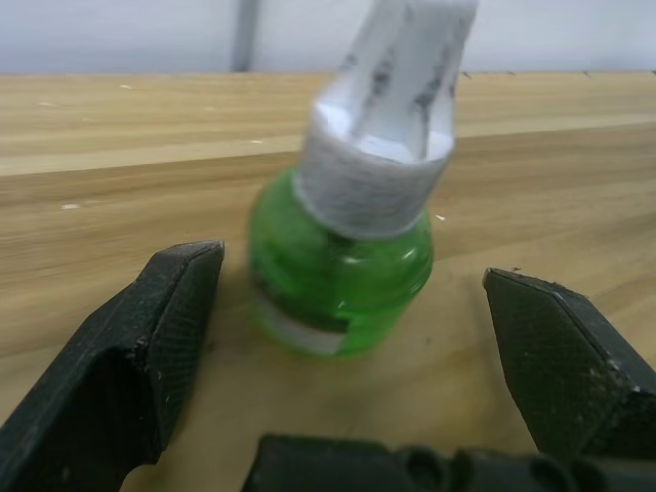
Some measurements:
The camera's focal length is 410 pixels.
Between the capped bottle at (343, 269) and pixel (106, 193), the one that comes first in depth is the capped bottle at (343, 269).
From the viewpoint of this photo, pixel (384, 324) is 92 millimeters away.
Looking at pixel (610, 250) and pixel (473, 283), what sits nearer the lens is pixel (473, 283).
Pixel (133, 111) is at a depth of 156 millimeters.
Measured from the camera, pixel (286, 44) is 214 millimeters away.
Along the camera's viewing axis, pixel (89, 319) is 65 millimeters out.
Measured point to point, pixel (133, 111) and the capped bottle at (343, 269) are 125 millimeters apart.
